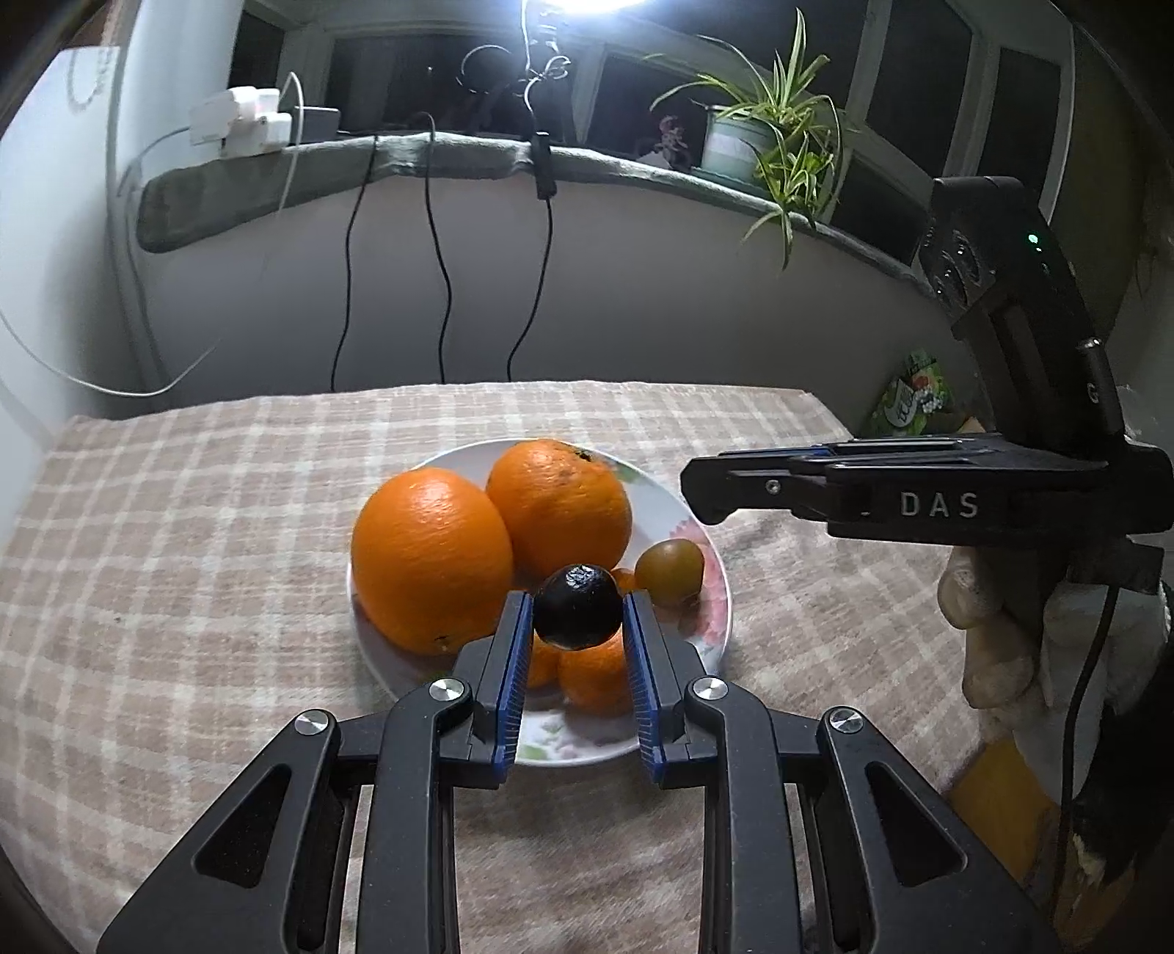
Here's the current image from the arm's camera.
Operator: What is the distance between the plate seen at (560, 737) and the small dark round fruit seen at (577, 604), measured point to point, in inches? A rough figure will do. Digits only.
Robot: 3
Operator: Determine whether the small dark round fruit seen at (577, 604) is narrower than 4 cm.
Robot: Yes.
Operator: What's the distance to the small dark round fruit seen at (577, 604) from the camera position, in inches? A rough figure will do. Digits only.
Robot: 4
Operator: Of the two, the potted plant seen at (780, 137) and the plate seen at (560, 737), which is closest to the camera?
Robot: plate
